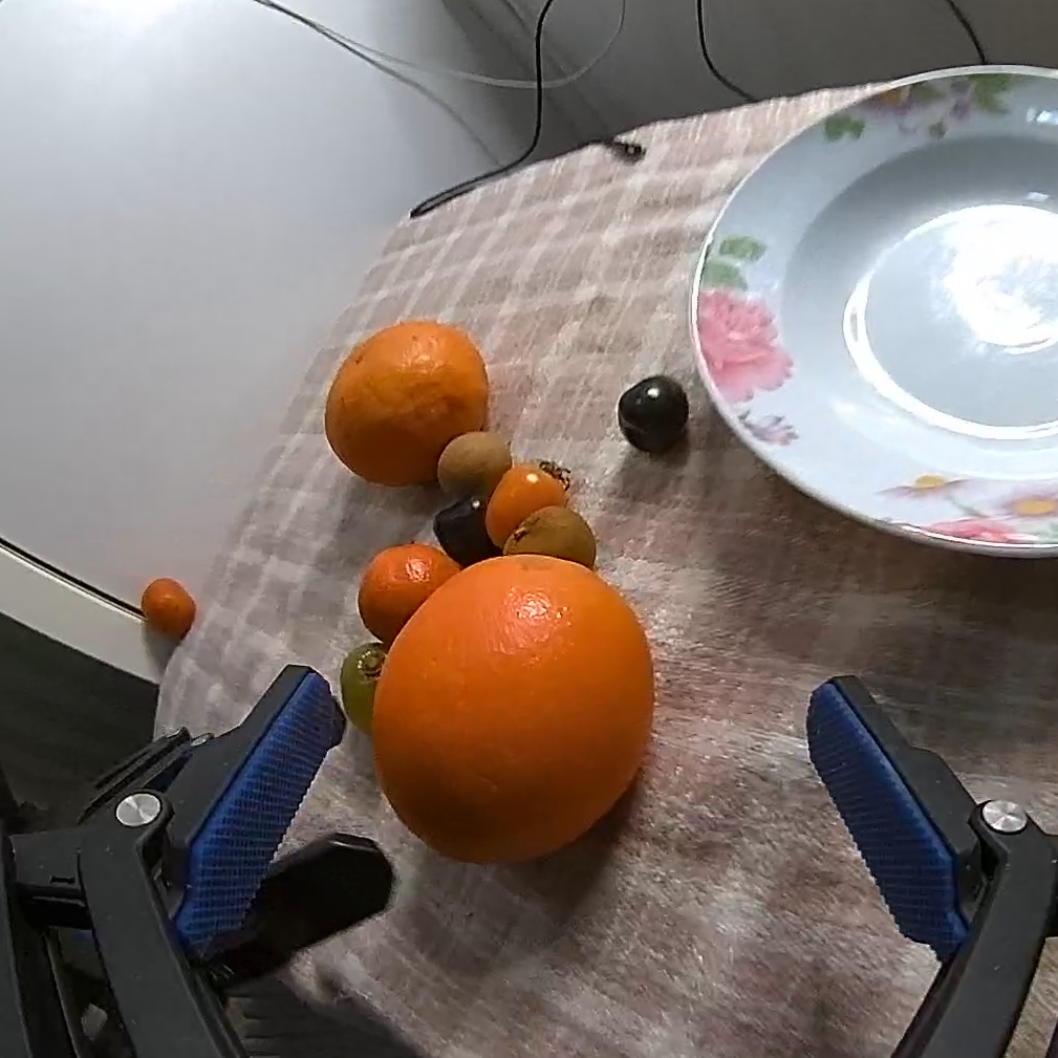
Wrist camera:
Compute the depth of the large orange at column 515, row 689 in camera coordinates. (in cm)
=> About 12.3 centimeters.
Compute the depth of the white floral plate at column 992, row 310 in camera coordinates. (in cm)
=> About 14.8 centimeters.
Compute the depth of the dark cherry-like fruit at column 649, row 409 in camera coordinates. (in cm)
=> About 19.3 centimeters.
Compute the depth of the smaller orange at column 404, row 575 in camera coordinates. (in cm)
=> About 20.5 centimeters.
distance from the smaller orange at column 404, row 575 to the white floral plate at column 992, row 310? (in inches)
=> About 7.8 inches.
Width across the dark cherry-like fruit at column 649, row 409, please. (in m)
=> About 0.022 meters.
